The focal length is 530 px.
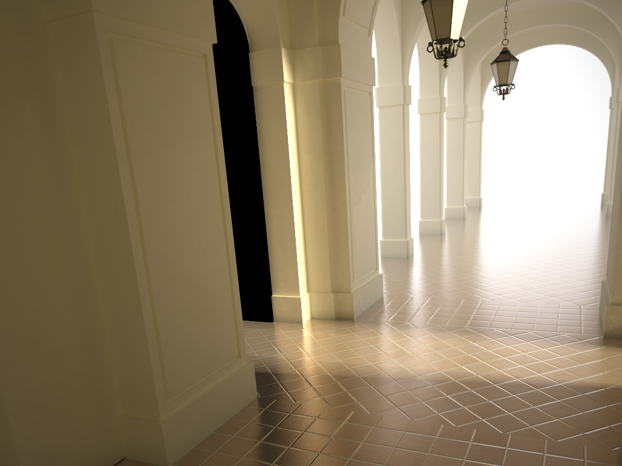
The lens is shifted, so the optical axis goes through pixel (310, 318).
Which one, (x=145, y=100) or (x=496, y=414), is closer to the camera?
(x=145, y=100)

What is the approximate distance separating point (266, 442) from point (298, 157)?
4.75m

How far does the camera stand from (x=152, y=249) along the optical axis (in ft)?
14.3

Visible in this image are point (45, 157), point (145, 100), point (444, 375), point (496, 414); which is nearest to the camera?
point (45, 157)

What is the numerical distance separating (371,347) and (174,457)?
3.32m

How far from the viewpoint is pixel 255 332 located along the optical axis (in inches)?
322

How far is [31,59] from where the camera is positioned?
3.78 meters

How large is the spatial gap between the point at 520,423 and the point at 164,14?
15.4 feet

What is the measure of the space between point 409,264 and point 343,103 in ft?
17.4

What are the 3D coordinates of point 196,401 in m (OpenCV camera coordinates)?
(-1.06, 0.78, 4.93)

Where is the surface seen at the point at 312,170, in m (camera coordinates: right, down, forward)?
(0.02, -2.22, 8.01)

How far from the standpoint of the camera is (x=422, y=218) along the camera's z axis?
54.6 feet

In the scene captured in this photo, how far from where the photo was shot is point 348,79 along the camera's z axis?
308 inches

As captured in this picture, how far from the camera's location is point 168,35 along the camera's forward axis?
4.36m

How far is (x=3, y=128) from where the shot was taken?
3.62m

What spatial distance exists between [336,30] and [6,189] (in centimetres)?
542

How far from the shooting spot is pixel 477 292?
9.52 m

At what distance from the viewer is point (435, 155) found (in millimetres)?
15942

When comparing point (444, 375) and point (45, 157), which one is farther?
point (444, 375)

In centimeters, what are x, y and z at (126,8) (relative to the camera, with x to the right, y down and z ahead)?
(-135, -227, 390)

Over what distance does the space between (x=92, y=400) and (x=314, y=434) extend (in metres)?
1.99

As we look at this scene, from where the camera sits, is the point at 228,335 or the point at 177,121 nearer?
the point at 177,121

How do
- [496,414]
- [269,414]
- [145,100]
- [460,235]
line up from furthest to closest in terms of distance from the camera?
[460,235] → [269,414] → [496,414] → [145,100]
